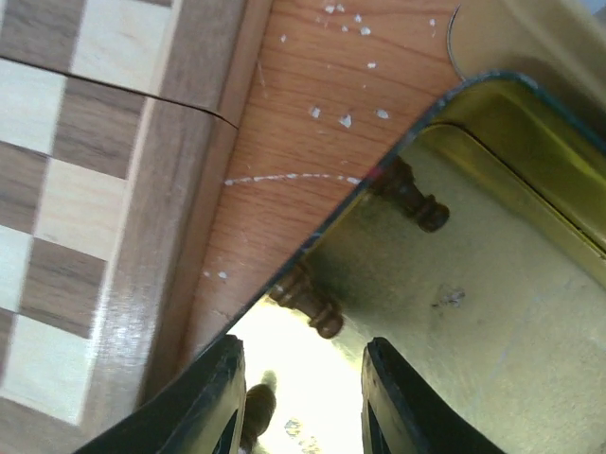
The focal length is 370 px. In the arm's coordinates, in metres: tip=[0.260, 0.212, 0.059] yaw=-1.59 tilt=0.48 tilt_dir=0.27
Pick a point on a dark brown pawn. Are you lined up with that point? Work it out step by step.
Dark brown pawn: at (295, 292)
Where the gripper would land: (325, 308)
Offset right in the picture: about -0.011 m
Offset up in the picture: about 0.006 m
Picture right, in the arm's axes = (cos(yaw), sin(yaw)) = (cos(-1.59), sin(-1.59)) = (-0.019, -1.000)
Picture up, in the arm's axes = (-sin(yaw), cos(yaw)) = (1.000, -0.019)
Move = offset right * picture right + offset up * picture up = -0.011 * (-0.019, -1.000) + 0.006 * (1.000, -0.019) = (0.006, 0.011) m
New position = tip + move = (0.260, 0.212) + (0.006, 0.011) = (0.266, 0.223) m
Length of the move = sqrt(0.006^2 + 0.011^2) = 0.013 m
Lined up (within 0.02 m)? 0.013 < 0.02, so yes
